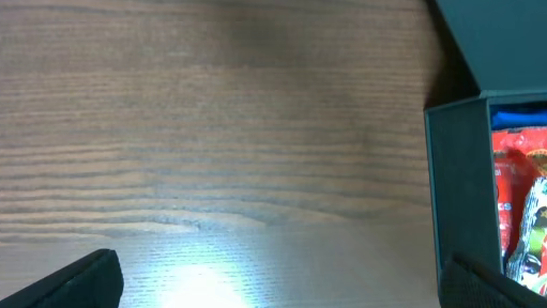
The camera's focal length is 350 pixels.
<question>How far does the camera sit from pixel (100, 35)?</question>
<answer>About 0.299 m</answer>
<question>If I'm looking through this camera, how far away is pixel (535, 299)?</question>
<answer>About 0.065 m</answer>
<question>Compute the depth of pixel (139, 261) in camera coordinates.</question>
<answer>About 0.303 m</answer>
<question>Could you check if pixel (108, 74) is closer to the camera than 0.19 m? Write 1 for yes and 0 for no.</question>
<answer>0</answer>
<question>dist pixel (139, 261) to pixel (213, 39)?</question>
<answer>About 0.205 m</answer>
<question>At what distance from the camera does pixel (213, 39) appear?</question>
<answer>About 0.308 m</answer>
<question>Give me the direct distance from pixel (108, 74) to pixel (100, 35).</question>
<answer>About 0.034 m</answer>
